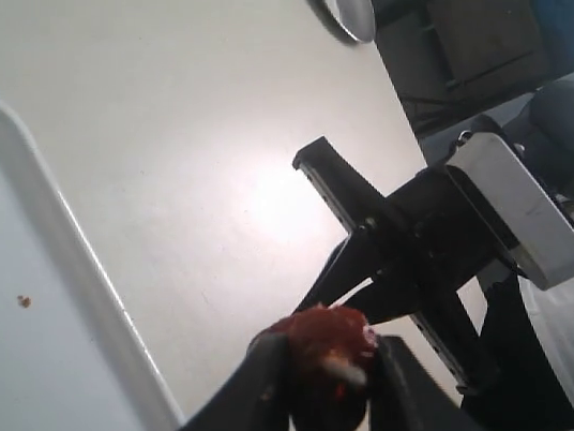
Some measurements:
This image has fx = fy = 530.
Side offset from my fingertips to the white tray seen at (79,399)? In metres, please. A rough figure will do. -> 0.13 metres left
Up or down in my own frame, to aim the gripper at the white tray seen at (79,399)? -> Down
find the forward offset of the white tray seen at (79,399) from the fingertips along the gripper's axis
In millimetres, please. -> Around 131 millimetres
